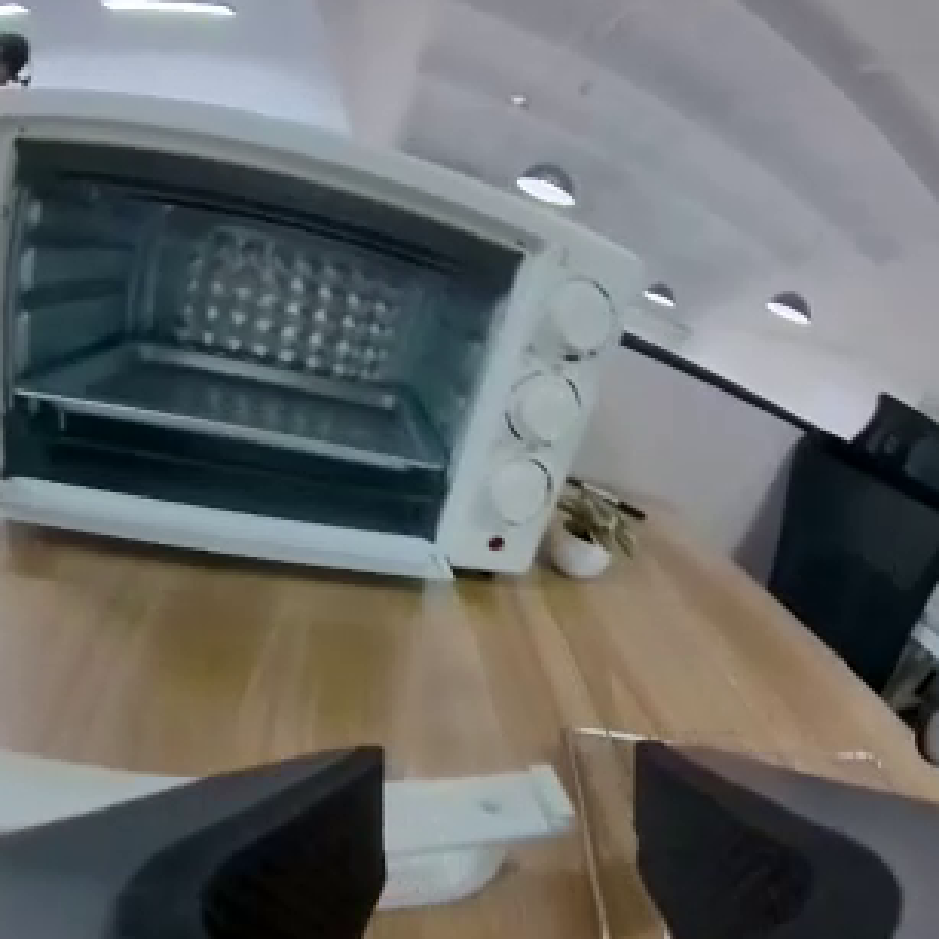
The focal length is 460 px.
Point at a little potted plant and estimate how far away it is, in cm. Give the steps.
Location: (594, 530)
Edge pixels: (579, 579), (606, 498)
Span in pixels = √((606 − 579)² + (579 − 498)²) = 85 px
Physical span ≈ 8.2 cm
Depth = focal length × physical span ÷ span in pixels = 460 × 8.2 ÷ 85 = 44.4 cm
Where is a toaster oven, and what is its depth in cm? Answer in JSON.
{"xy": [233, 334], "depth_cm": 42.1}
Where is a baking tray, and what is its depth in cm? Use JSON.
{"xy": [139, 383], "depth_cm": 32.0}
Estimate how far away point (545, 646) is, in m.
0.333
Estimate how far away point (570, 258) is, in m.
0.258
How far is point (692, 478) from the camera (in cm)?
85.3
